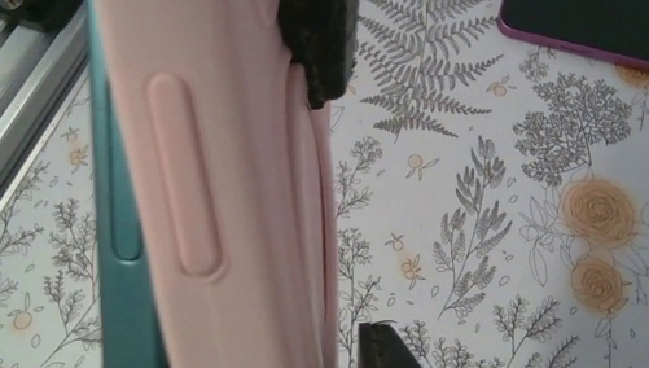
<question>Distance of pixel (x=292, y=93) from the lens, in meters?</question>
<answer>about 0.069 m</answer>
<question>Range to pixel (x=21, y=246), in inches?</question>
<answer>about 12.0 in</answer>
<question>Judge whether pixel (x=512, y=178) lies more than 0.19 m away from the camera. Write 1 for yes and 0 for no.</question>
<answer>1</answer>
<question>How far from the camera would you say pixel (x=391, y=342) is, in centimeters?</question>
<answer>about 8.4 cm</answer>
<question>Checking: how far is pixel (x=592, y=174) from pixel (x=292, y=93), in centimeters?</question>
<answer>about 29.3 cm</answer>
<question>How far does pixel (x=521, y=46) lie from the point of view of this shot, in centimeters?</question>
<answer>about 35.3 cm</answer>
